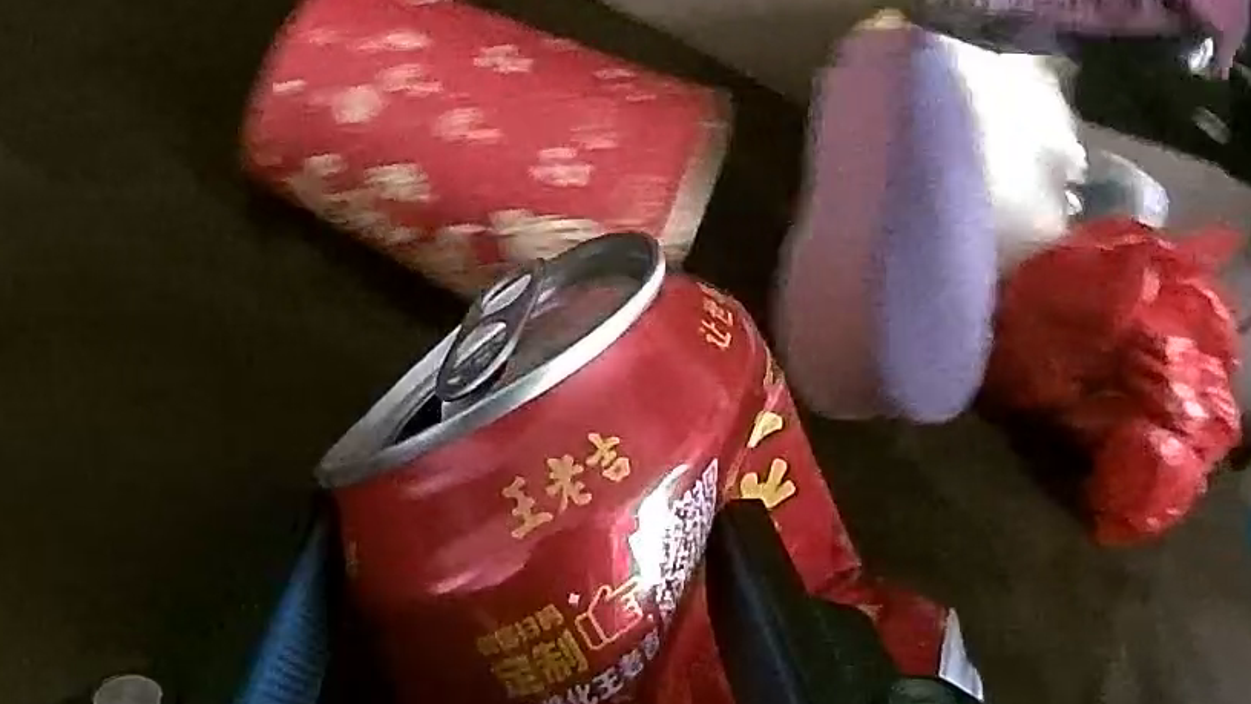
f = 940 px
If the red paper cup at 474,140 and the crumpled red wrapper were lined up directly in front of the lens without changing how far each is from it, which would stay fully visible, the red paper cup at 474,140 or the crumpled red wrapper?
Answer: the red paper cup
Is the crumpled red wrapper the wrong answer to 'which is more to the left in this image, the crumpled red wrapper or the purple cup at 888,232?'
Answer: yes
Would it be wrong to say the crumpled red wrapper is in the left half of the picture?
Answer: yes
To push the red paper cup at 474,140 closer to the purple cup at 888,232, which way in the camera image should the gripper shove it, left or right?
Answer: right
Suppose both were swapped for identical balls at the same spots. Which ball would appear tinier, the red paper cup at 474,140 or the crumpled red wrapper?
Answer: the crumpled red wrapper
Scanning upward from the bottom edge of the image, which of the crumpled red wrapper or the red paper cup at 474,140 do you hit last?
Answer: the red paper cup
